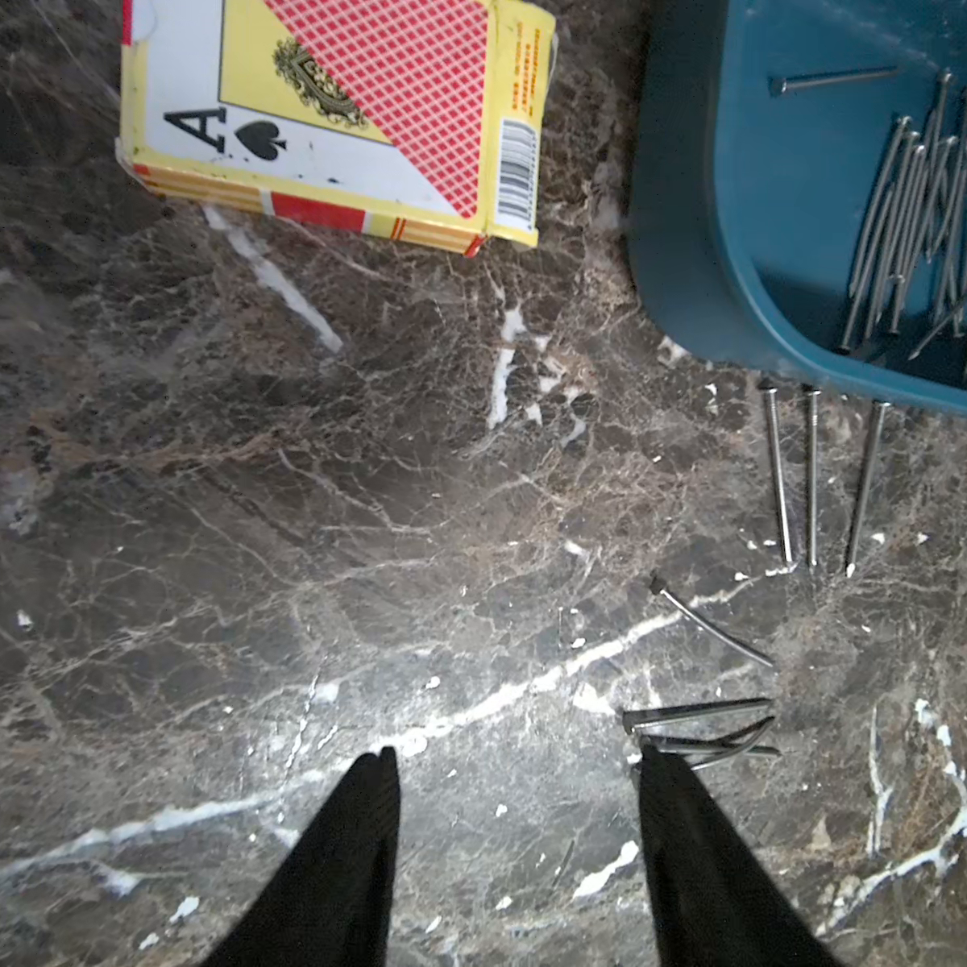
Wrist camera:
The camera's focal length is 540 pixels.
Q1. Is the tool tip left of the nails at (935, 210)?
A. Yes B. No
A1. A. Yes

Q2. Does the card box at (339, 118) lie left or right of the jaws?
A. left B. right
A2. A. left

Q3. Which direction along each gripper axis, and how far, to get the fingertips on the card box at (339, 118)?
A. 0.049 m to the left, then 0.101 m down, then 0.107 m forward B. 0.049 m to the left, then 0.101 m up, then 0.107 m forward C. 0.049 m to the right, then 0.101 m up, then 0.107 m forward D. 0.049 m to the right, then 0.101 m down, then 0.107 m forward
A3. B. 0.049 m to the left, then 0.101 m up, then 0.107 m forward

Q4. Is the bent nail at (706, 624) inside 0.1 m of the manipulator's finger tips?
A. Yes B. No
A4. B. No

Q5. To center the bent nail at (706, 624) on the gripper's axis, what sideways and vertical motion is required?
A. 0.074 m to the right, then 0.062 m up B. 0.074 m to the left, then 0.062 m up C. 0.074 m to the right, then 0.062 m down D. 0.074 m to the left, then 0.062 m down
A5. C. 0.074 m to the right, then 0.062 m down

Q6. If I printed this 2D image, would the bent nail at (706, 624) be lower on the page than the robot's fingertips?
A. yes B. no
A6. B. no

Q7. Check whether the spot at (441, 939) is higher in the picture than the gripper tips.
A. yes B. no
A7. B. no

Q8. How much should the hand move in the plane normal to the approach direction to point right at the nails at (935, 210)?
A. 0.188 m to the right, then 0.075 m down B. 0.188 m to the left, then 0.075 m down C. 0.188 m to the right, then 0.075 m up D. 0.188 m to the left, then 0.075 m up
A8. C. 0.188 m to the right, then 0.075 m up

